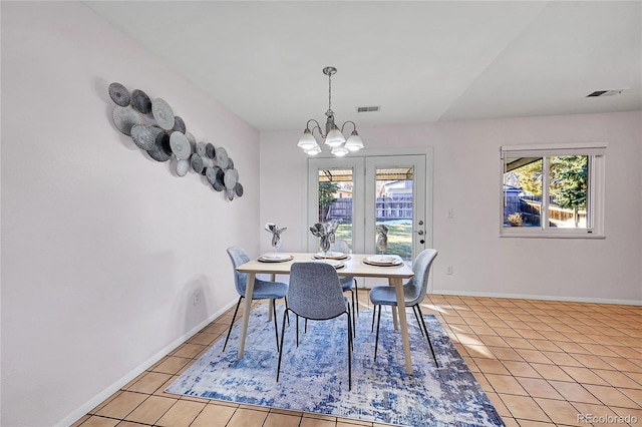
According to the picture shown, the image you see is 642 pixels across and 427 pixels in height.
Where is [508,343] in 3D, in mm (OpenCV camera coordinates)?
(1603, 1113, 2412)

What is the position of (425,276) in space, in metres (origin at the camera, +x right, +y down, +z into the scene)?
(0.81, 0.48, 2.16)

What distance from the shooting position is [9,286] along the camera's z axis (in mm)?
1258

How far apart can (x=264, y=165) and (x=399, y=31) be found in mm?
2705

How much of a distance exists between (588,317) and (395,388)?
2.63 m

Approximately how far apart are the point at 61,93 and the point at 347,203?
307cm

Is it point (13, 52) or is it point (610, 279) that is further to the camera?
point (610, 279)

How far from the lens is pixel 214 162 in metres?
2.89

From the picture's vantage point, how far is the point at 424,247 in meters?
3.73

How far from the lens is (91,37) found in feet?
5.34

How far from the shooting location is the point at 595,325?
9.14ft

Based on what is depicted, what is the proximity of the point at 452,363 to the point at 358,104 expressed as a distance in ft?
8.36

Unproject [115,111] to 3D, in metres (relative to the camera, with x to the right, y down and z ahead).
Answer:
(-1.28, -0.64, 1.76)

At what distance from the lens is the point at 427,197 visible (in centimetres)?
373

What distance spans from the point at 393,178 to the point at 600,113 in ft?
8.09

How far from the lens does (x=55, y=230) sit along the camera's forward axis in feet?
4.71

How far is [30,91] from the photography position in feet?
4.37

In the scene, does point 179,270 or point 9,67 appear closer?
point 9,67

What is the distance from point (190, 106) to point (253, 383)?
2293 millimetres

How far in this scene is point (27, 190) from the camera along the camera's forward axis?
132 cm

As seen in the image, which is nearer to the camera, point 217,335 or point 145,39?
point 145,39

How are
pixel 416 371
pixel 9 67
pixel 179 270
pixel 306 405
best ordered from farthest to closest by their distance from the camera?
pixel 179 270 > pixel 416 371 > pixel 306 405 > pixel 9 67

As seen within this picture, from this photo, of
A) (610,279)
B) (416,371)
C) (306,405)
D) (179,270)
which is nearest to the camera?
(306,405)
